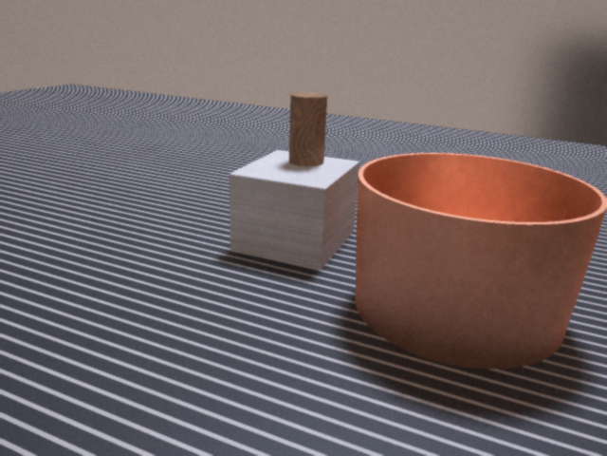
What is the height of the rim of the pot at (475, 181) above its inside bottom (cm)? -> 7.0 cm
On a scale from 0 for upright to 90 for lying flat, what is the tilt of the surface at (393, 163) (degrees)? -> 2°
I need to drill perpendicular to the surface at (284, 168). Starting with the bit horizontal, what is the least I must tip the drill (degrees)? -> 90°
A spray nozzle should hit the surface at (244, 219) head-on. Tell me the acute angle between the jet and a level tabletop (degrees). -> 0°
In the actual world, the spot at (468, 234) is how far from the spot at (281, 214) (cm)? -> 13.9 cm
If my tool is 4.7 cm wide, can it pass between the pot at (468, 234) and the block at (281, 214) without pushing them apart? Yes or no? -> No
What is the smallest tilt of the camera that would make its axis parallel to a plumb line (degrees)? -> 68°
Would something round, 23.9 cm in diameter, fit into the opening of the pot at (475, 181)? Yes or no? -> No
